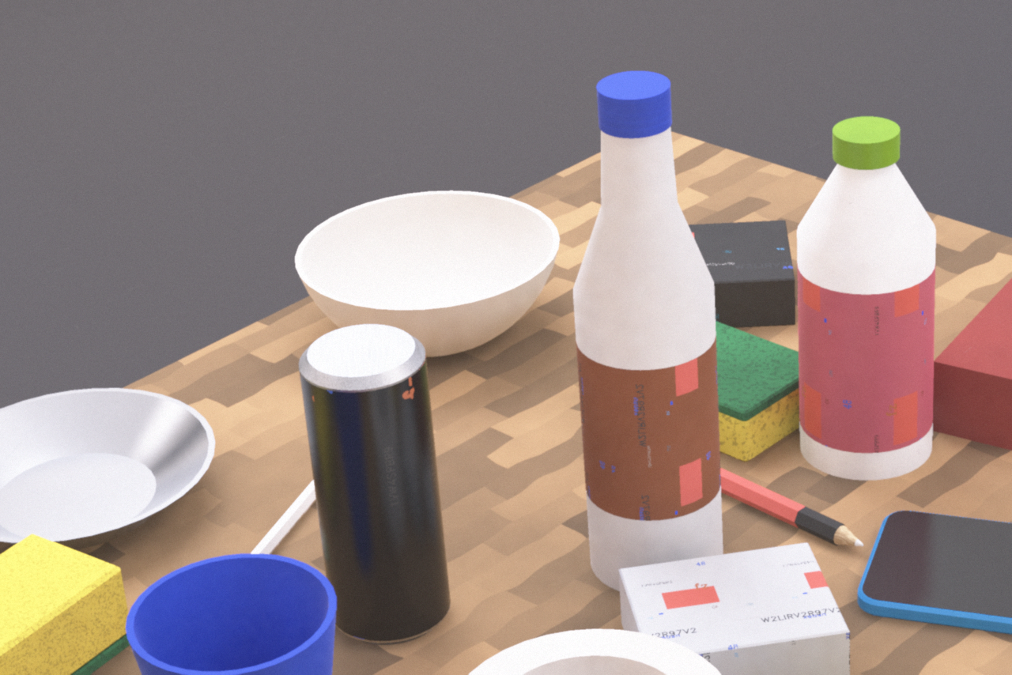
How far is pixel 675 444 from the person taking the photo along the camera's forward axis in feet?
3.301

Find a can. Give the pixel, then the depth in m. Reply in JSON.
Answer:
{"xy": [376, 481], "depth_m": 0.980}

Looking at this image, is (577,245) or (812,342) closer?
(812,342)

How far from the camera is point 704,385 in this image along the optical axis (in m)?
1.003

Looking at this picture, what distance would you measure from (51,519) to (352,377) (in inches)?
9.34

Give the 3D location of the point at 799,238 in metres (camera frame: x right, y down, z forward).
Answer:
(0.135, -0.046, 1.083)

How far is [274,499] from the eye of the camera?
1.136 meters

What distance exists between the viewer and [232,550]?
1.099 metres

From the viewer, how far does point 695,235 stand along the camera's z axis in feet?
4.237

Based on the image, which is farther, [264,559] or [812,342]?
[812,342]

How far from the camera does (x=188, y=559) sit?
1095 millimetres

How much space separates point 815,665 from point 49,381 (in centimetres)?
170.3

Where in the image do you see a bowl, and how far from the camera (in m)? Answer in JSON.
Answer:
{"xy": [431, 265], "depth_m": 1.313}

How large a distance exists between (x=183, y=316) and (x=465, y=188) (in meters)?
0.431

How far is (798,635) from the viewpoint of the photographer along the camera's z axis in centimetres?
95.9

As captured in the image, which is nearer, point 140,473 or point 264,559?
point 264,559

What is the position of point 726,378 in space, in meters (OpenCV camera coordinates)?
(0.107, 0.020, 1.148)

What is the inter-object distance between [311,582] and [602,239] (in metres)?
0.186

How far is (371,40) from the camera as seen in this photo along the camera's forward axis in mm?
3373
